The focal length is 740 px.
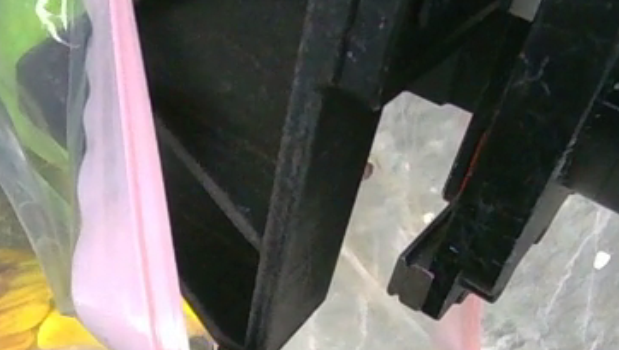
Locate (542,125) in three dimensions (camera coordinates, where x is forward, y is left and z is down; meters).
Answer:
(0.096, -0.029, -0.006)

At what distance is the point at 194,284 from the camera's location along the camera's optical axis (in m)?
0.123

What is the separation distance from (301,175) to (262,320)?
2.9 centimetres

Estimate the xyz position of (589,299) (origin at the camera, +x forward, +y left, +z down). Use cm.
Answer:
(42.5, -15.8, 7.1)

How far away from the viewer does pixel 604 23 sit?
0.087 metres

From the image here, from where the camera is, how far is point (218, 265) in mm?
123

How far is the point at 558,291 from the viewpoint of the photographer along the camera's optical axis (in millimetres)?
420

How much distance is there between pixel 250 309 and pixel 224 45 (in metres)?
0.040

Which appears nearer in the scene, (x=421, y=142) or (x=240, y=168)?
(x=240, y=168)

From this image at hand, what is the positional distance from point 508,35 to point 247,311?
58 millimetres

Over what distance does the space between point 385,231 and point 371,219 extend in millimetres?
10

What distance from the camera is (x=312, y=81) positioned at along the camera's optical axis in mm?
86

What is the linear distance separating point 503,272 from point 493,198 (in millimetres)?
14

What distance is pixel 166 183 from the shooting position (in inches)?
5.11

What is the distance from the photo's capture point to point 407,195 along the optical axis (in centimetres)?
39.4

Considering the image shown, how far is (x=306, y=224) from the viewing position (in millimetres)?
101

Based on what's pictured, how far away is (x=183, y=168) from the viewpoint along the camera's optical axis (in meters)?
0.127

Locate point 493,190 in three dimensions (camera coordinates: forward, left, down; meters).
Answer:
(0.104, -0.025, 0.002)

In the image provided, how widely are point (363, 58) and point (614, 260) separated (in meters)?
0.384
